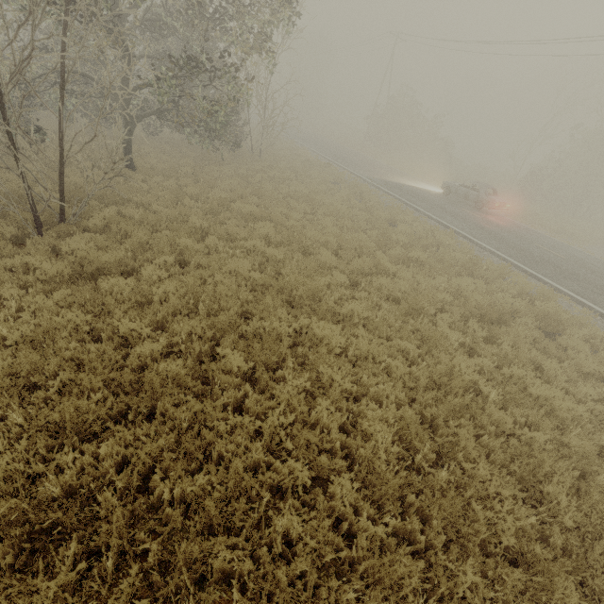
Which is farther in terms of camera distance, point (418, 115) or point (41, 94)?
point (418, 115)

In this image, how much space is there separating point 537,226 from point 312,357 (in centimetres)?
2103

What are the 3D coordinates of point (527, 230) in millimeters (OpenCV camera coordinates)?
(12822, -4059, 17203)

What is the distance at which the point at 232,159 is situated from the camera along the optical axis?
18156 millimetres

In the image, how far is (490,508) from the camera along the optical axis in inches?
157

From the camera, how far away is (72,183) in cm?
999

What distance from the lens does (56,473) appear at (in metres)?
3.38

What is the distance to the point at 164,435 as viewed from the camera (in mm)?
3668

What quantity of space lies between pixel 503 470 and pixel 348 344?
3.04 metres

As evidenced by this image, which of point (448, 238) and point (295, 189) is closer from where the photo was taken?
point (448, 238)

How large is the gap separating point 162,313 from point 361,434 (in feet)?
13.6

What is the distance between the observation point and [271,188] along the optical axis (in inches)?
565

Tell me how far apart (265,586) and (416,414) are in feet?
11.3

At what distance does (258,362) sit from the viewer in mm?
5305

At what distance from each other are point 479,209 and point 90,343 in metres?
21.9

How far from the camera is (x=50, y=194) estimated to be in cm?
662

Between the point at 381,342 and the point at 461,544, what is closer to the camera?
the point at 461,544

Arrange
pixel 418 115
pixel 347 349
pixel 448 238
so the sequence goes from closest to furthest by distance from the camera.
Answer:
pixel 347 349 → pixel 448 238 → pixel 418 115

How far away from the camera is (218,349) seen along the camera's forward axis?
5.06 meters

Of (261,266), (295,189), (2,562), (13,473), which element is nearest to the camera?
(2,562)
